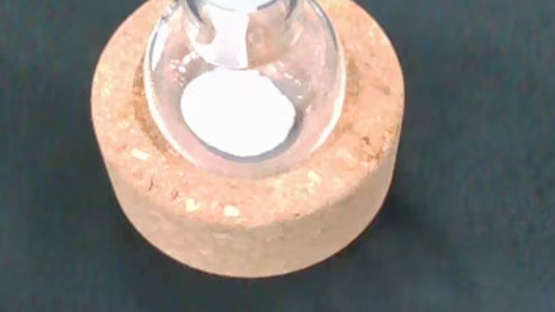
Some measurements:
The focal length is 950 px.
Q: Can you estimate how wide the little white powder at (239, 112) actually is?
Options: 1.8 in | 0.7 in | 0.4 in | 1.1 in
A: 1.1 in
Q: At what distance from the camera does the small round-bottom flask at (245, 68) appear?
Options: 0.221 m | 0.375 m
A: 0.221 m
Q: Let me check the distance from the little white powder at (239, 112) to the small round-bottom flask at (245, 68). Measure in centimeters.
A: 1.2 cm
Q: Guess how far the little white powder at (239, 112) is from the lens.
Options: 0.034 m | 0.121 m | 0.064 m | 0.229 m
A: 0.229 m
